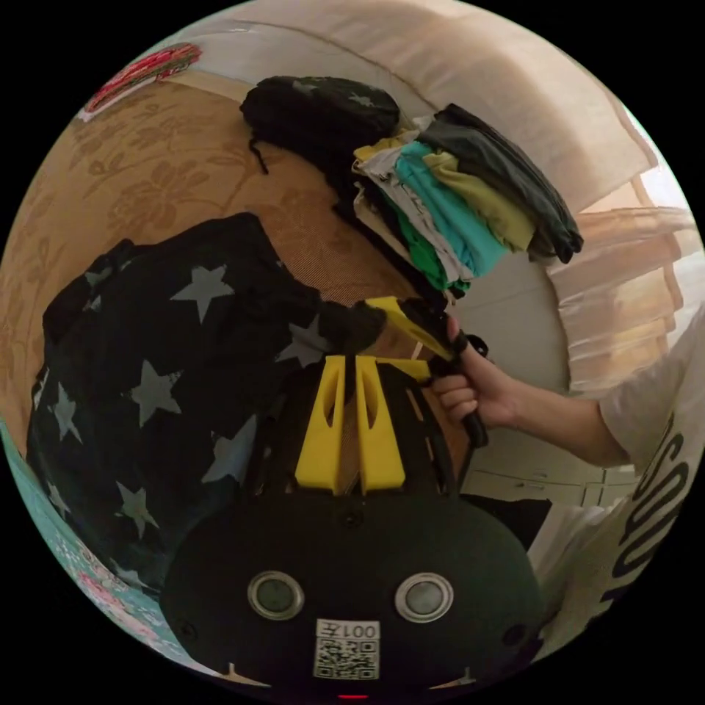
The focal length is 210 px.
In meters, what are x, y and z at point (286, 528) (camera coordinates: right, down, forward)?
(-0.018, 0.045, 0.043)

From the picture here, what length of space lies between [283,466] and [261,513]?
20mm

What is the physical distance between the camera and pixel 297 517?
0.046 meters

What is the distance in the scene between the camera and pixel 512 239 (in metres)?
0.289

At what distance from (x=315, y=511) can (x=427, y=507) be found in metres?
0.031

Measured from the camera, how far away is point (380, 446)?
0.238ft

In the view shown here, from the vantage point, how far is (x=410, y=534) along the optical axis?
4.2 centimetres

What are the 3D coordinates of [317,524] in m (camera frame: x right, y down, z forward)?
(-0.010, 0.044, 0.044)

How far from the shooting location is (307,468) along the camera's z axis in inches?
2.55

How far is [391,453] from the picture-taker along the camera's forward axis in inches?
2.76

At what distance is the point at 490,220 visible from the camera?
279mm

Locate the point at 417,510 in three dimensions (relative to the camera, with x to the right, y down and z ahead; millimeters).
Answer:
(17, 42, 47)

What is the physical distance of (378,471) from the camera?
2.54 inches

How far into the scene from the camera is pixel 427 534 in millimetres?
41
